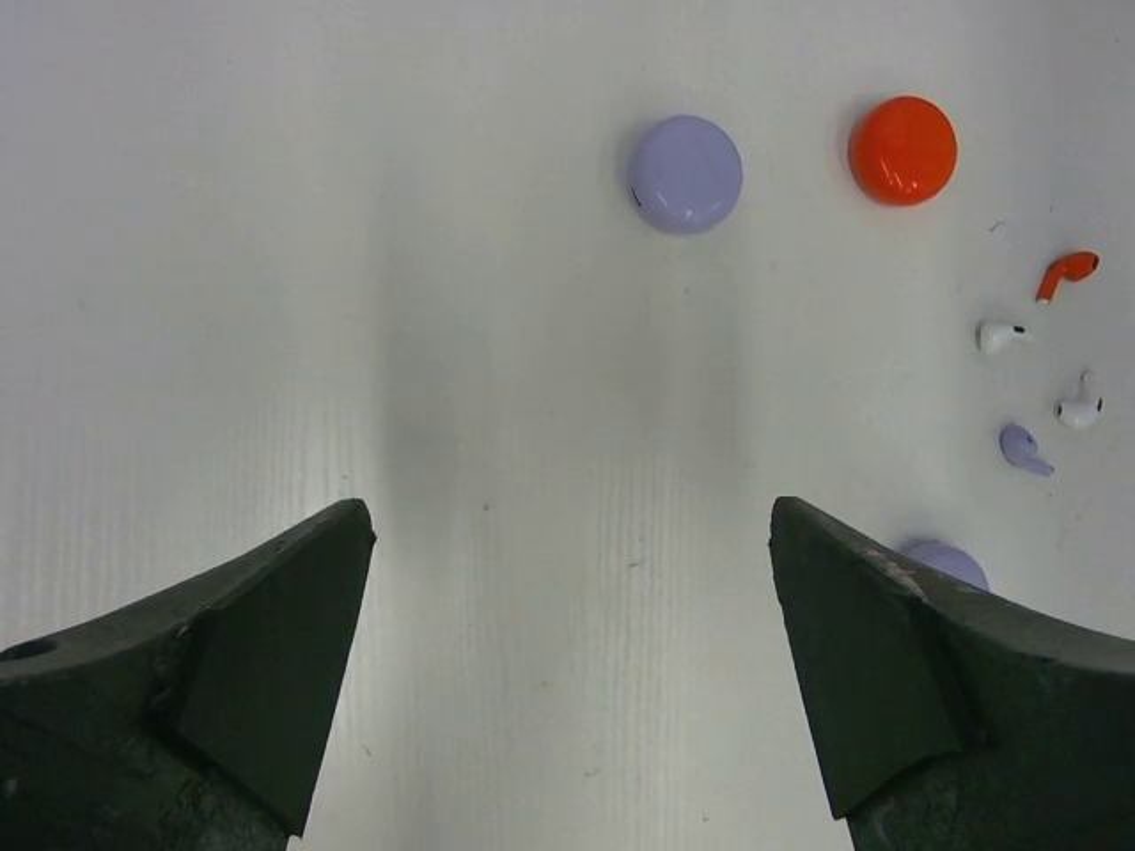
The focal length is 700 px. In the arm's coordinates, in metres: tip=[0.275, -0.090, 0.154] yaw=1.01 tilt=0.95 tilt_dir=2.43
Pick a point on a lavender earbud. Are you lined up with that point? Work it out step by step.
Lavender earbud: at (1018, 444)
Going straight down, the gripper lands at: (504, 489)
Gap right in the image: about 0.247 m
Gap up in the image: about 0.017 m
Image right, in the arm's axes = (cos(yaw), sin(yaw)) = (cos(1.01), sin(1.01)) = (0.532, 0.847)
Image up, in the arm's axes = (-sin(yaw), cos(yaw)) = (-0.847, 0.532)
Move = gap right * image right + gap up * image up = 0.247 * (0.532, 0.847) + 0.017 * (-0.847, 0.532) = (0.117, 0.218) m
Target = tip + move = (0.275, -0.090) + (0.117, 0.218) = (0.392, 0.128) m
Distance to move = sqrt(0.117^2 + 0.218^2) = 0.247 m
Lined up (within 0.02 m)? 0.247 >= 0.02, so no
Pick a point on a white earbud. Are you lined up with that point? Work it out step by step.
White earbud: at (1077, 412)
Going straight down, the gripper lands at: (504, 489)
Gap right in the image: about 0.280 m
Gap up in the image: about 0.032 m
Image right, in the arm's axes = (cos(yaw), sin(yaw)) = (cos(1.01), sin(1.01)) = (0.532, 0.847)
Image up, in the arm's axes = (-sin(yaw), cos(yaw)) = (-0.847, 0.532)
Move = gap right * image right + gap up * image up = 0.280 * (0.532, 0.847) + 0.032 * (-0.847, 0.532) = (0.122, 0.254) m
Target = tip + move = (0.275, -0.090) + (0.122, 0.254) = (0.397, 0.164) m
Distance to move = sqrt(0.122^2 + 0.254^2) = 0.282 m
Lined up (within 0.02 m)? 0.282 >= 0.02, so no
